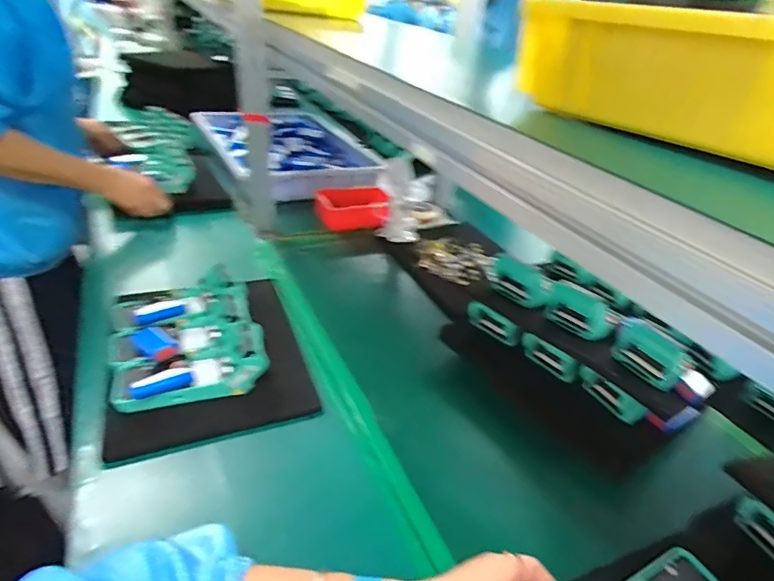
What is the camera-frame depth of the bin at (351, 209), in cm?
111.2
